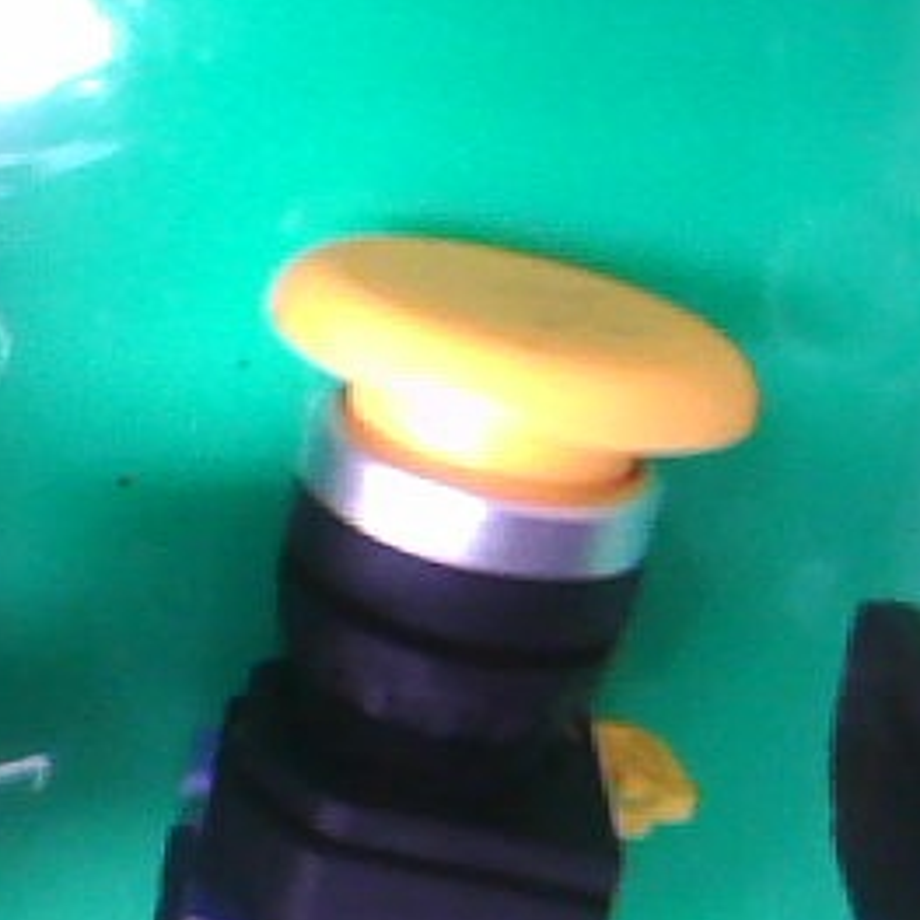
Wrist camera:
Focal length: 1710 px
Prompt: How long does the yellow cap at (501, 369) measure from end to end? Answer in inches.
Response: 1.4

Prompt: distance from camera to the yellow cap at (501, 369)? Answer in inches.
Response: 4.7

